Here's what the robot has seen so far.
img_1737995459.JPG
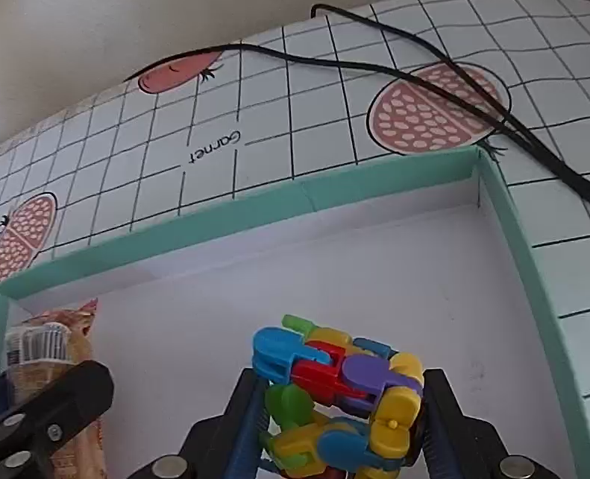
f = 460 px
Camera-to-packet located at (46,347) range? 14.5 cm from the camera.
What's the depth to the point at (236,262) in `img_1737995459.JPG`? The depth is 18.3 cm.
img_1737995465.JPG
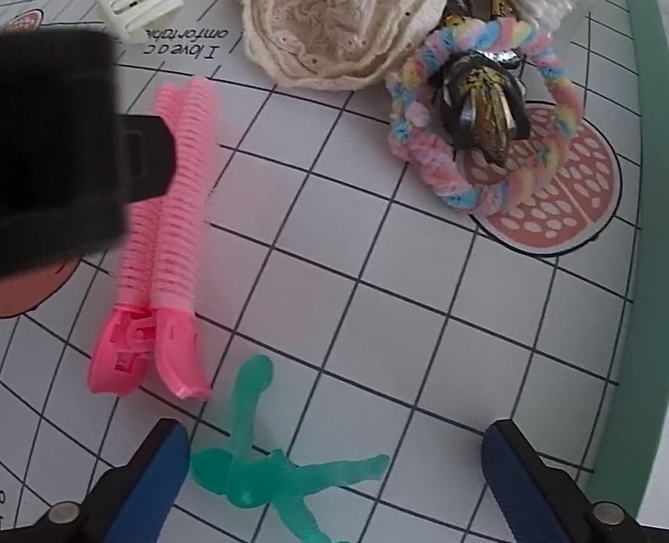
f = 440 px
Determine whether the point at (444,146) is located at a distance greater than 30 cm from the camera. No
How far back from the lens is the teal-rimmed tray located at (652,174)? Maybe 12.6 cm.
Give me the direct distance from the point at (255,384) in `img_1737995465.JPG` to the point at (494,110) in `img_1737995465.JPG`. Around 10.5 cm.
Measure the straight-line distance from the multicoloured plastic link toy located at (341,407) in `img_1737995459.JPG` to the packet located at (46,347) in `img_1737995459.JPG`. 11.0 cm
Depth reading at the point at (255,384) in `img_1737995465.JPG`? About 12.4 cm.
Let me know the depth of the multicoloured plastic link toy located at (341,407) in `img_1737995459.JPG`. Estimated at 10.1 cm.
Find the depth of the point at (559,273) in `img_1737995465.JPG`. Somewhere near 12.8 cm.
